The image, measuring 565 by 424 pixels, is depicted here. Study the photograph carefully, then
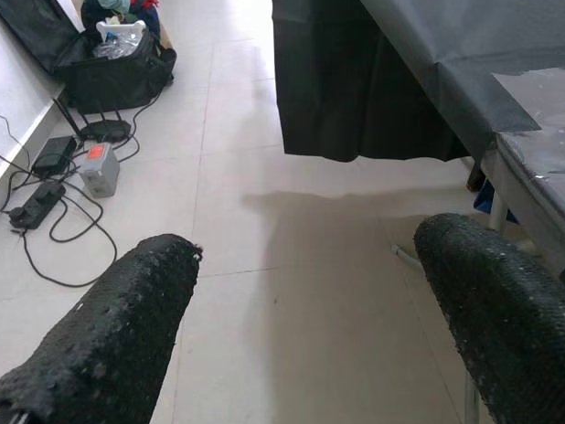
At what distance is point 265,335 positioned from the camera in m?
0.87

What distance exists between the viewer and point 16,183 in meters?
1.33

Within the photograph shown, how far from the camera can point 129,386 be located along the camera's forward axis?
0.06 meters

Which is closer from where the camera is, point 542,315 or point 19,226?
point 542,315

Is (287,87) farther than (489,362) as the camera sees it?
Yes

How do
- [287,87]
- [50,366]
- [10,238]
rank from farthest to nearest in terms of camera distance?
[10,238] > [287,87] > [50,366]

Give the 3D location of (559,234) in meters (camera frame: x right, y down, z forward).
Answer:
(0.097, 0.008, 0.131)

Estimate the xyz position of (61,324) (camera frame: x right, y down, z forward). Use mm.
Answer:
(-38, 19, 64)

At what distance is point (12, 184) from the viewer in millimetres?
1314

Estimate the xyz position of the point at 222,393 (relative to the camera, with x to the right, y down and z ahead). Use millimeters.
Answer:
(-128, 388, 792)

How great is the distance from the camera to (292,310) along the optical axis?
2.975ft

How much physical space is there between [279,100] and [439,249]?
2.798ft

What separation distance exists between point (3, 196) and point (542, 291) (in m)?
1.56

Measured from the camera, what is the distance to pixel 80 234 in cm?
114.0

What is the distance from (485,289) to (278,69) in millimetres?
841

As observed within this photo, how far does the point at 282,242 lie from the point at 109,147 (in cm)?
70.7

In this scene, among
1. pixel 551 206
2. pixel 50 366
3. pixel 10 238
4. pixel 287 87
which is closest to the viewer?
pixel 50 366

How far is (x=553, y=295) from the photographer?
0.07 metres

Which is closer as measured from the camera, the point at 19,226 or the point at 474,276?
the point at 474,276

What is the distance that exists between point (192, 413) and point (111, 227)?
0.63m

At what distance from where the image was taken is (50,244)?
112.4 cm

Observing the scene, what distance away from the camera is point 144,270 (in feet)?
0.25

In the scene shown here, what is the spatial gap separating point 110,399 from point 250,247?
0.99 m
